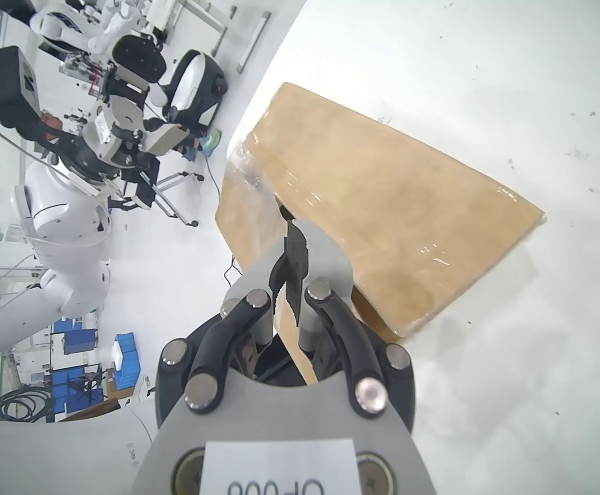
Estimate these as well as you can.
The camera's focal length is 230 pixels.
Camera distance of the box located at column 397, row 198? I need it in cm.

18 cm

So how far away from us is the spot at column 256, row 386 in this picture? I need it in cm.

6 cm

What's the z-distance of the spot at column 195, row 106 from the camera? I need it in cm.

183 cm

